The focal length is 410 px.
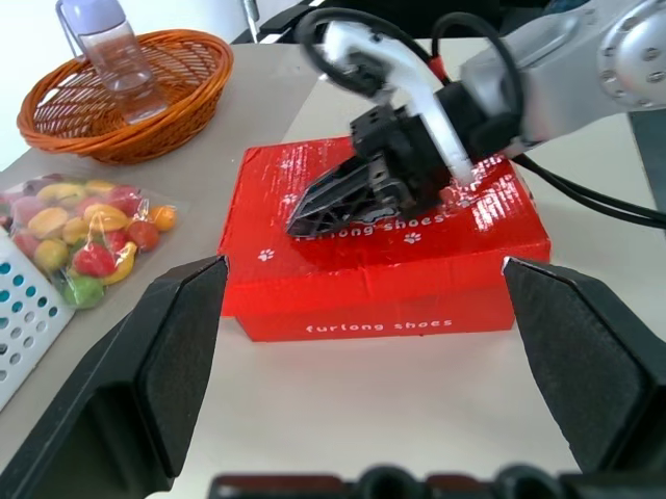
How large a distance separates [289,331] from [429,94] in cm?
16.9

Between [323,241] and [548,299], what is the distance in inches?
6.80

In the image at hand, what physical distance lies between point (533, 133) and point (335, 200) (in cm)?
11.2

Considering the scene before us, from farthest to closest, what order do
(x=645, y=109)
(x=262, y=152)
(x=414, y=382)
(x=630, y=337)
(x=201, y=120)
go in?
(x=201, y=120) > (x=262, y=152) > (x=414, y=382) > (x=645, y=109) > (x=630, y=337)

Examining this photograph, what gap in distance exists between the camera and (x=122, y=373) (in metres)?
0.059

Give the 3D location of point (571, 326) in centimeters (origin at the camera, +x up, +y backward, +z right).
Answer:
(-1.4, -7.5, 4.4)

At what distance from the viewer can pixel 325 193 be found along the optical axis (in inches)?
9.53

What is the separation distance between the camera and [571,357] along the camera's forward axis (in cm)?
7.5

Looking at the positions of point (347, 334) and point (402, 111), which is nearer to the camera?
point (402, 111)

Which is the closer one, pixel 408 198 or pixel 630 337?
pixel 630 337

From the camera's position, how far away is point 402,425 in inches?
9.34

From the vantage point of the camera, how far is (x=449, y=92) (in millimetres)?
215

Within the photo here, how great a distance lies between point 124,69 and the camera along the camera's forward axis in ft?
1.481

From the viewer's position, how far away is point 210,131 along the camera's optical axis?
0.491 m

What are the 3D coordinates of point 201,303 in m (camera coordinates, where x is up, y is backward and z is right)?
(-0.010, -0.082, -0.026)

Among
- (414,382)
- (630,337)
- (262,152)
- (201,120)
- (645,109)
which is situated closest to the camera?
(630,337)

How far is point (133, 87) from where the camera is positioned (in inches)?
18.37

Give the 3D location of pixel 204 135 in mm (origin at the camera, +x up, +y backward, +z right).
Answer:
(139, -485, -152)

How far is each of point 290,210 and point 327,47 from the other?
0.110m

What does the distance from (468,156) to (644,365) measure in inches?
6.91

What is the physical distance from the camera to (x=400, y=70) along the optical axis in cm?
19.3

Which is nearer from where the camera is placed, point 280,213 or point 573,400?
point 573,400

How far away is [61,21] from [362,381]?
0.472 m
